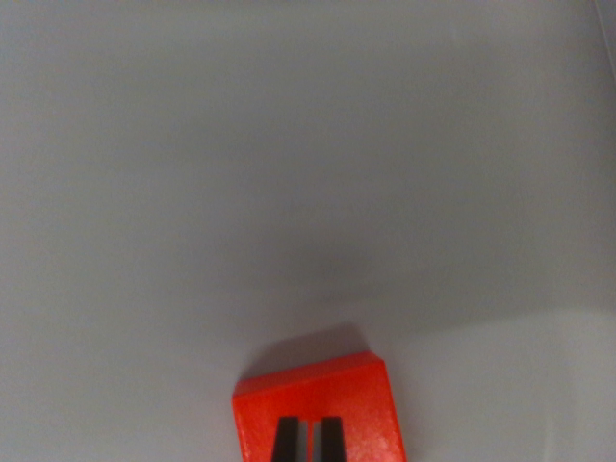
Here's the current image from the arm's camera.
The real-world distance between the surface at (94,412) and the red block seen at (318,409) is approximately 0.068 metres.
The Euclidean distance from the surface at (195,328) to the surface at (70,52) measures 0.092 metres.
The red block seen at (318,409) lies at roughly 0.163 metres from the camera.
